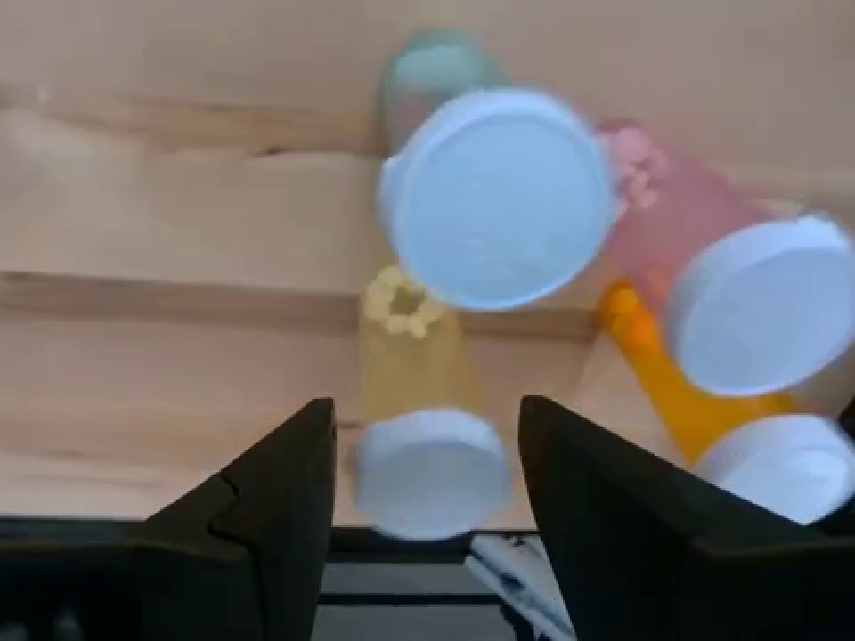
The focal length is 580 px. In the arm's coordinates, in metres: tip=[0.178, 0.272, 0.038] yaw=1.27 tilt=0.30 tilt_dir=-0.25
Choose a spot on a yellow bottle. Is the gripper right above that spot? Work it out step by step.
Yellow bottle: pixel (410, 378)
Where the gripper would land: (437, 418)
Error right in the image ≈ -0.005 m
Error up in the image ≈ 0.010 m
Image right, in the arm's axes = (cos(yaw), sin(yaw)) = (cos(1.27), sin(1.27)) = (0.296, 0.955)
Image up, in the arm's axes = (-sin(yaw), cos(yaw)) = (-0.955, 0.296)
Move = error right × image right + error up × image up = -0.005 × (0.296, 0.955) + 0.010 × (-0.955, 0.296) = (-0.011, -0.002) m
Target = tip + move = (0.178, 0.272) + (-0.011, -0.002) = (0.167, 0.270) m
Length of the move = √((-0.011)² + (-0.002)²) = 0.011 m
Lined up (within 0.02 m)? 0.011 < 0.02, so yes
